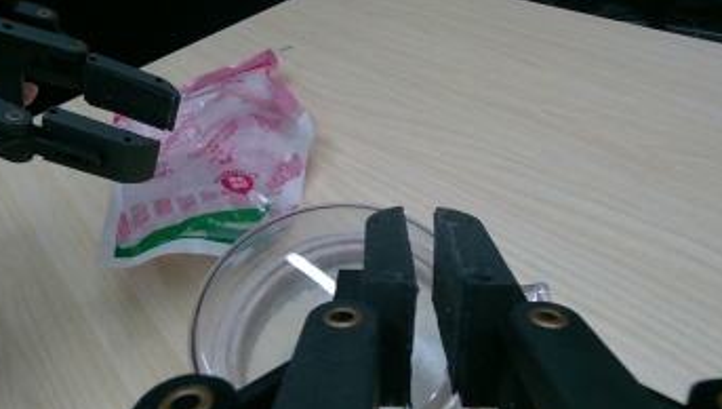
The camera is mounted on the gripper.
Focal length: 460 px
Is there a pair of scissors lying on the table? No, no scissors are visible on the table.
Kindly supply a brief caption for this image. Robotic grippers above a tabletop
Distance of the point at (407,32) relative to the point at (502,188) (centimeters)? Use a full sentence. The actual distance between the point at (502,188) and the point at (407,32) is close to 24.6 cm.
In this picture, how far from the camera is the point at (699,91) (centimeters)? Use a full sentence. In this image, the depth of the point at (699,91) is roughly 33.4 cm.
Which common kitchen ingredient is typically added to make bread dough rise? Yeast
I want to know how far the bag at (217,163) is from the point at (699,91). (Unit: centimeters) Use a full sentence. The distance separating the bag at (217,163) and the point at (699,91) is roughly 35.5 cm.
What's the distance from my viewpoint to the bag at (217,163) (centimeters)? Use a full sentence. In camera coordinates, the bag at (217,163) has a depth of 30.4 cm.
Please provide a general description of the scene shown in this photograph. Two black robotic grippers are positioned over a light wood-grain tabletop. A clear, round container sits beneath the nearer gripper, and a crumpled plastic package with pink, white and green colouring lies behind it. The area beyond the table is dark.
